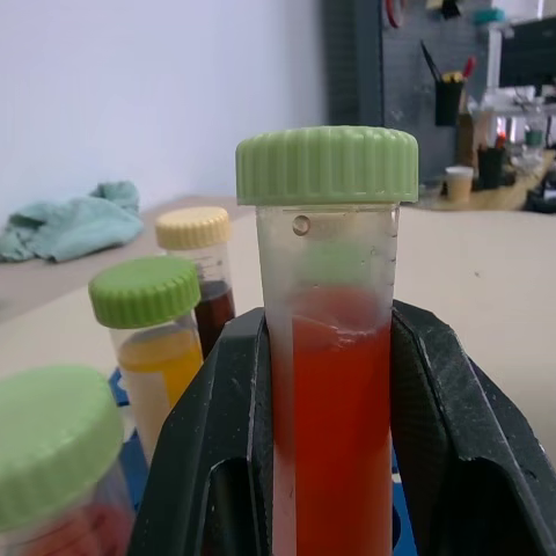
Is the green screw cap at [152, 290] thinner than 7 centimeters across?
[A] Yes [B] No
Answer: [A] Yes
Is a finger opening of 6 centimeters too small for the pale yellow cap at [198, 226]?
[A] No [B] Yes
Answer: [A] No
Seen from the camera, does the green screw cap at [152, 290] have to move closer or farther to get over to the pale yellow cap at [198, 226]?
[A] farther [B] closer
Answer: [A] farther
